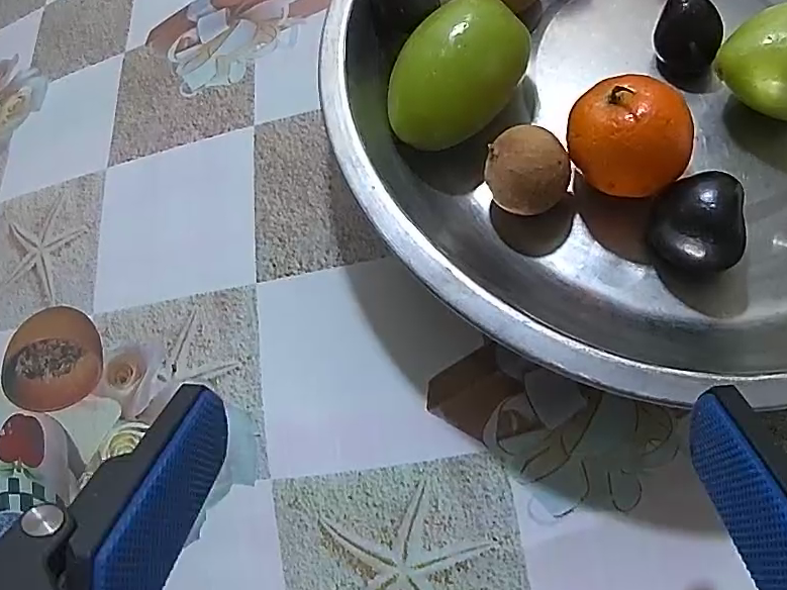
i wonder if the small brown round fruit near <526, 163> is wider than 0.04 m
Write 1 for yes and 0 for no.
0
